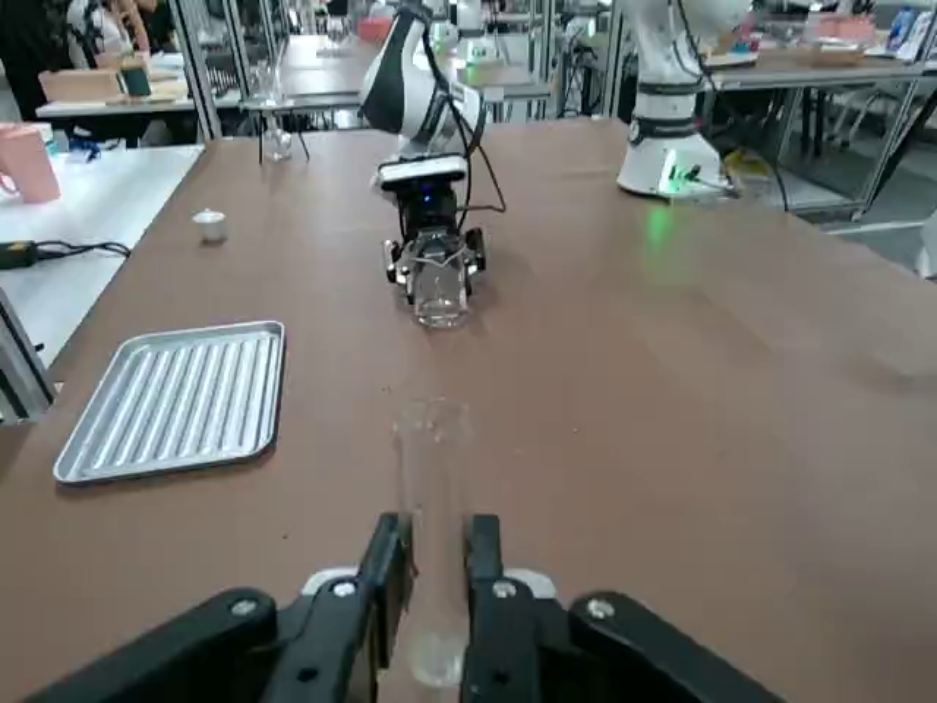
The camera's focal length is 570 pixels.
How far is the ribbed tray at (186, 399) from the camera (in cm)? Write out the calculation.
Physical size ~ 20.0 cm
Edges: (82, 413), (280, 388)
Size in the image = sqrt((280 - 82)**2 + (413 - 388)**2) = 200 px
Depth = focal length * physical size / size in the image = 570 * 20.0 / 200 = 57.0 cm
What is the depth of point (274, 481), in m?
0.522
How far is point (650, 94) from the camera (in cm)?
106.6
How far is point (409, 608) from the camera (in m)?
0.149
